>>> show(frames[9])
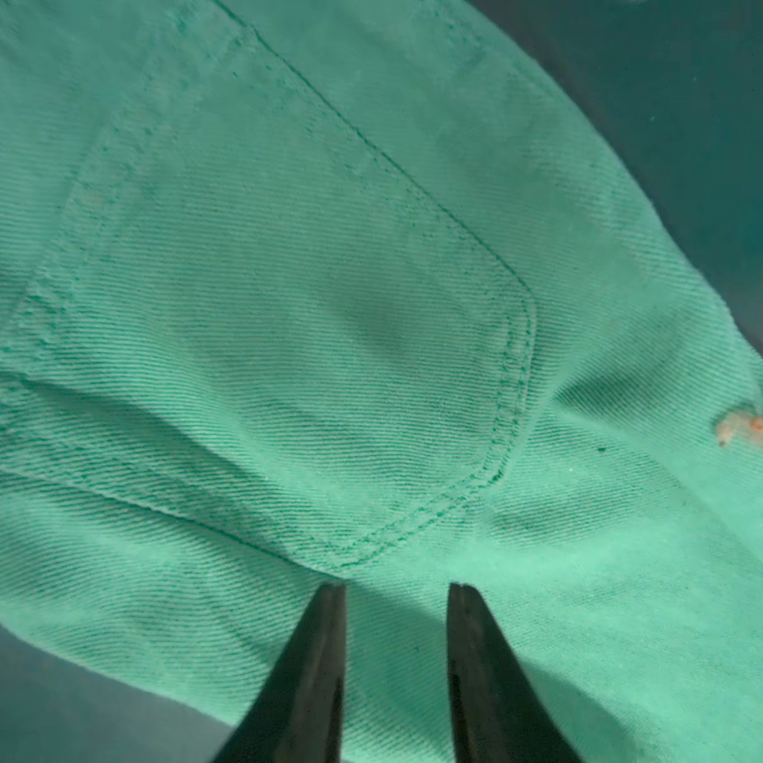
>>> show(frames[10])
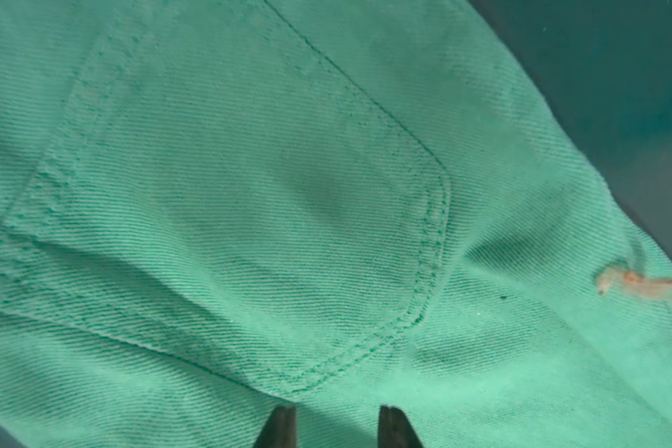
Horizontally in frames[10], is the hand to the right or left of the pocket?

right

